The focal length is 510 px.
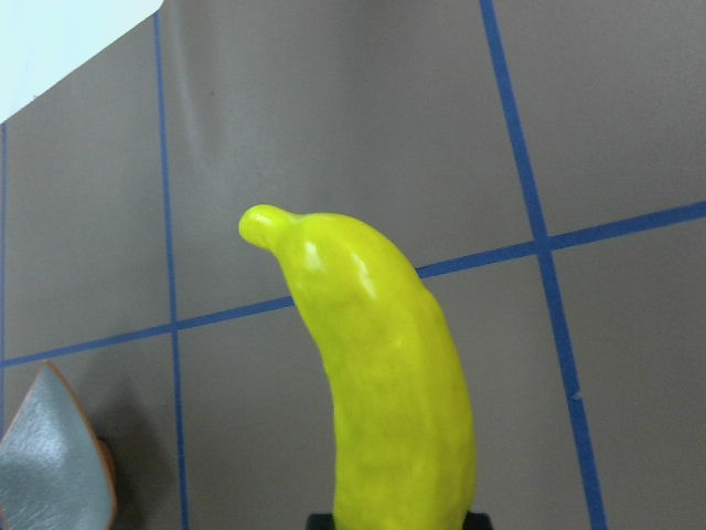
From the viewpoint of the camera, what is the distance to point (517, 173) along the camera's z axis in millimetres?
385

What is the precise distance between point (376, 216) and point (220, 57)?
0.30 m

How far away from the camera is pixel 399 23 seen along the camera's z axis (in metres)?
0.46

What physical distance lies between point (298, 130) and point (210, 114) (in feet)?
0.47

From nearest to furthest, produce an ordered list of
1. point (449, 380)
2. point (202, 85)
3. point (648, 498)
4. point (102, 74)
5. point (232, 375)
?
point (449, 380) → point (648, 498) → point (232, 375) → point (202, 85) → point (102, 74)

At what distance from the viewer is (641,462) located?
1.046ft

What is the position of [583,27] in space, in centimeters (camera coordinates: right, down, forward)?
(16.8, -17.2, 37.0)

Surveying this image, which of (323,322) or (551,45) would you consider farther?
(551,45)

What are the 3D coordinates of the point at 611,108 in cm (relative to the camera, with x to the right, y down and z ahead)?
(18.0, -10.7, 35.4)

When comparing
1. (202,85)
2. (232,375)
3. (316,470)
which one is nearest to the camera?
(316,470)

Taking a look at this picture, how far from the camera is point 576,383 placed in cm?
34.5

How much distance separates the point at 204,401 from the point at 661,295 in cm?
43.9

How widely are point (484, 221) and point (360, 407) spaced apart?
0.29 m

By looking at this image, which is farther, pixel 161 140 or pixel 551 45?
pixel 161 140

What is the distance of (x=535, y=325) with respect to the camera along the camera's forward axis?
1.196 ft

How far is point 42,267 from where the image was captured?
78.2cm

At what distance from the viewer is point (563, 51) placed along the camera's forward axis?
0.38 m

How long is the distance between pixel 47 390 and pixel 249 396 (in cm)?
28.7

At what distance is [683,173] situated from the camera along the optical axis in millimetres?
325

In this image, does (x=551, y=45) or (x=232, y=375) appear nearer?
(x=551, y=45)

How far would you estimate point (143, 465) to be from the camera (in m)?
0.59

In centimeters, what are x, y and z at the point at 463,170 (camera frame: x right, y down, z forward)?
(8.9, -7.5, 41.0)
